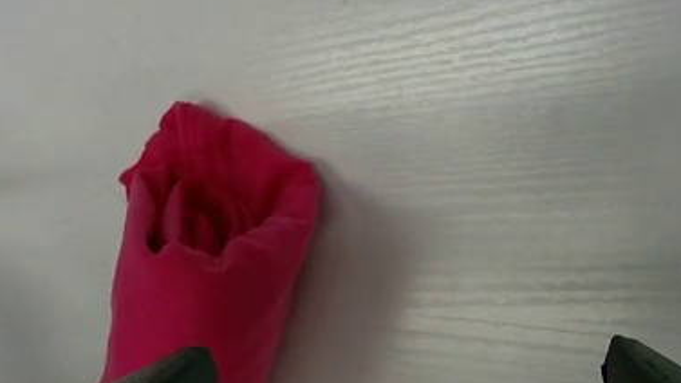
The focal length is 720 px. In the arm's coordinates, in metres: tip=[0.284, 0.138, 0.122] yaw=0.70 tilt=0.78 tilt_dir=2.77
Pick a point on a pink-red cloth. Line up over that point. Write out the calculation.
Pink-red cloth: at (223, 205)
Going straight down, the gripper lands at: (544, 266)
Gap right in the image ≈ -0.114 m
Gap up in the image ≈ 0.019 m
Image right, in the arm's axes = (cos(yaw), sin(yaw)) = (cos(0.70), sin(0.70)) = (0.765, 0.644)
Image up, in the arm's axes = (-sin(yaw), cos(yaw)) = (-0.644, 0.765)
Move = gap right × image right + gap up × image up = -0.114 × (0.765, 0.644) + 0.019 × (-0.644, 0.765) = (-0.099, -0.059) m
New position = tip + move = (0.284, 0.138) + (-0.099, -0.059) = (0.185, 0.079) m
Distance to move = √((-0.099)² + (-0.059)²) = 0.115 m
Lined up already (within 0.02 m)? 0.115 ≥ 0.02, so no
